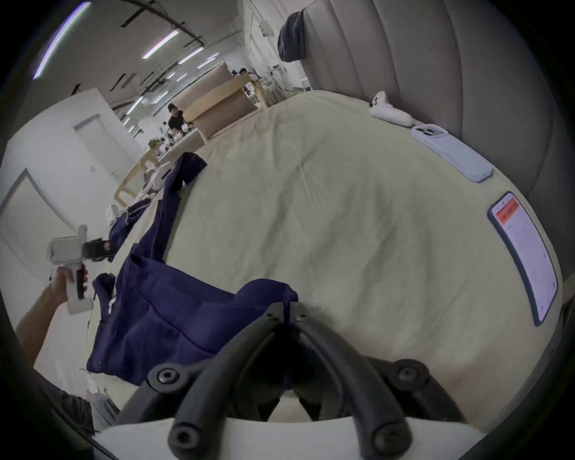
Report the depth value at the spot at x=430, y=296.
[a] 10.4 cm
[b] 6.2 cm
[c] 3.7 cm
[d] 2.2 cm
a

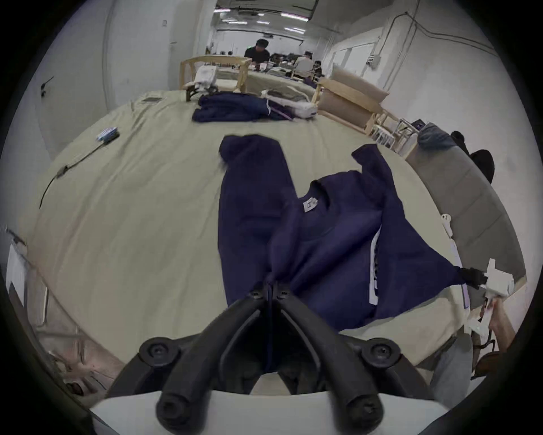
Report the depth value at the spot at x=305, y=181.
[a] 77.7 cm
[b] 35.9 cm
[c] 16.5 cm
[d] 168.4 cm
b

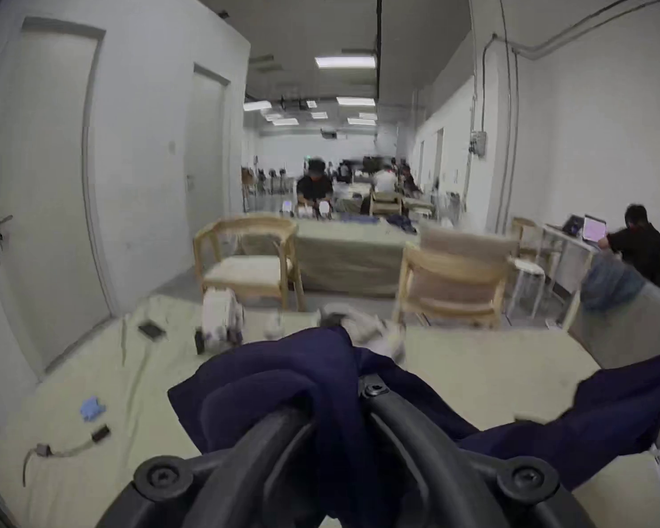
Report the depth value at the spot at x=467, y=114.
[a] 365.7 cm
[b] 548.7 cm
a

